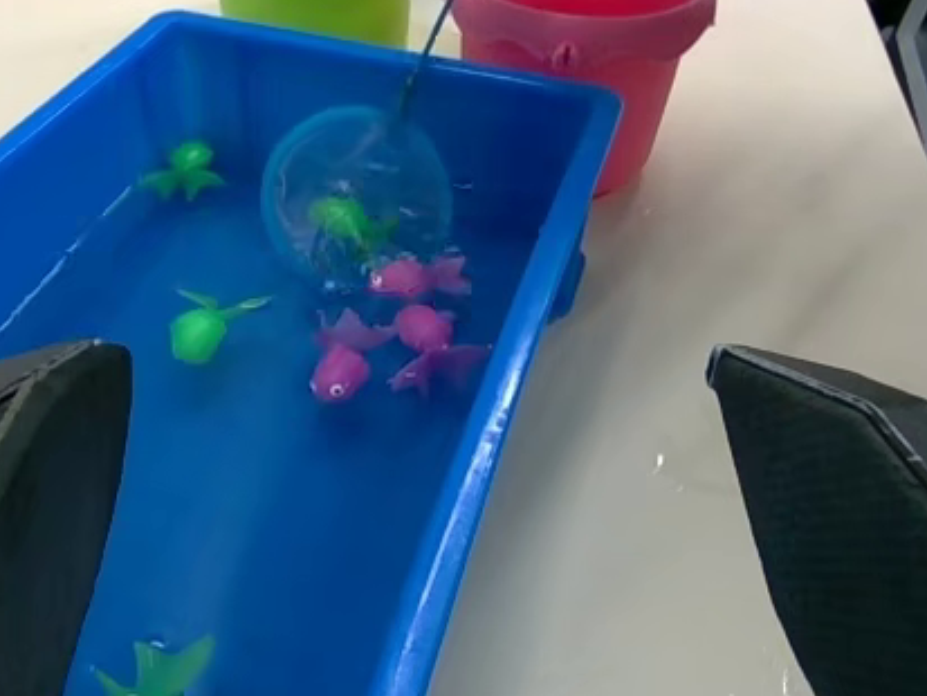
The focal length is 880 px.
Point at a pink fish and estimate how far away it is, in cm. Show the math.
Pixel: (411, 279)
Opposite edges: (371, 281), (465, 276)
Apparent size = sqrt((465 - 371)^2 + (281 - 276)^2) = 94 px
Actual size: about 3.6 cm
Distance = focal length * actual size / apparent size = 880 * 3.6 / 94 = 33.7 cm
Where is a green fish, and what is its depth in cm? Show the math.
Pixel: (187, 171)
Opposite edges: (153, 188), (211, 159)
Apparent size = sqrt((211 - 153)^2 + (188 - 159)^2) = 65 px
Actual size: about 2.8 cm
Distance = focal length * actual size / apparent size = 880 * 2.8 / 65 = 37.9 cm
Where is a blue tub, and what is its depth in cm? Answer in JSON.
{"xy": [292, 526], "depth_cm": 25.9}
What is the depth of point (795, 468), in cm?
8.4
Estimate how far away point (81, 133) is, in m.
0.33
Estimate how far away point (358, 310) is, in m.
0.33
